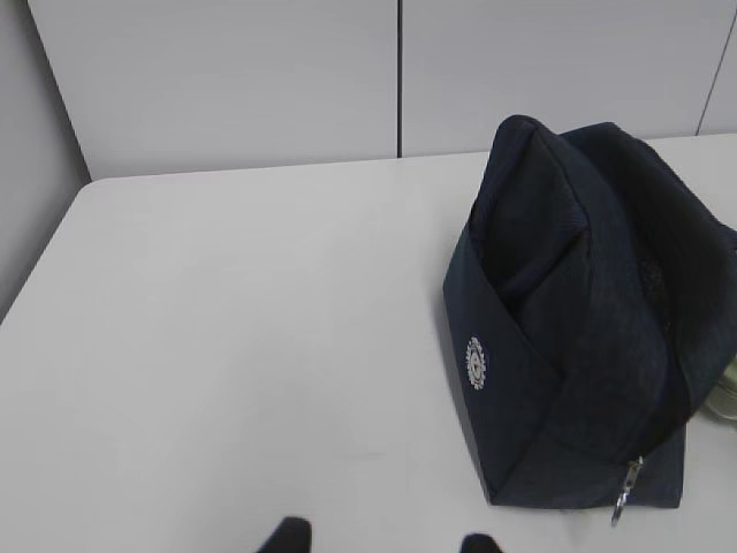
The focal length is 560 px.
The range from the camera to the spot at pixel (176, 260) is 24.2 inches.
The range from the camera to the spot at pixel (204, 111) is 28.6 inches.
The range from the camera to the spot at pixel (714, 240) is 12.0 inches.
The range from the camera to the spot at pixel (651, 97) is 30.1 inches.
The range from the camera to the spot at pixel (415, 171) is 29.5 inches.
The range from the camera to the spot at pixel (341, 514) is 15.2 inches.
